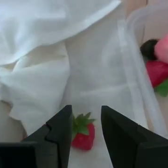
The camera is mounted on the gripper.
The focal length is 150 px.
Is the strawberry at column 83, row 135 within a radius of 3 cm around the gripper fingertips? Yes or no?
no
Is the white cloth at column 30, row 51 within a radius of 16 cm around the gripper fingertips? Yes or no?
yes
